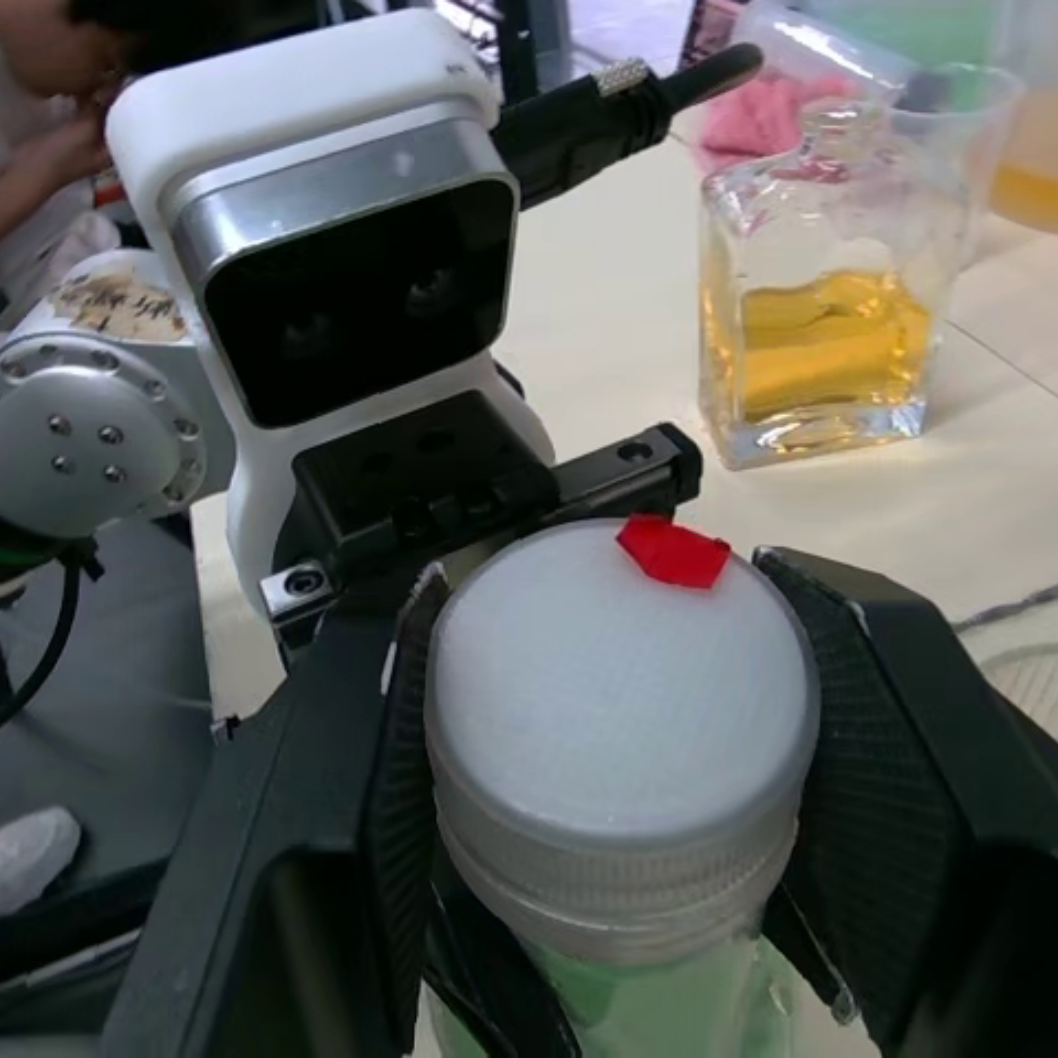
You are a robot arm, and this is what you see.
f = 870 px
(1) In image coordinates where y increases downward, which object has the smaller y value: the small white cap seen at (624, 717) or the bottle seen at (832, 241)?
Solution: The bottle.
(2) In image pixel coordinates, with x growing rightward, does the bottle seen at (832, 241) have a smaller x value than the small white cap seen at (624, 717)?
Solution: No.
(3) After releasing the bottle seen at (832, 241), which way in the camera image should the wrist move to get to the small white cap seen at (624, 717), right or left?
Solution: Left.
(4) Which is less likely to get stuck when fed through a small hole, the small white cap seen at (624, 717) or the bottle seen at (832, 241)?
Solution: The small white cap.
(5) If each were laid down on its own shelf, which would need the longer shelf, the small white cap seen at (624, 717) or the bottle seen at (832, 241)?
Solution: The bottle.
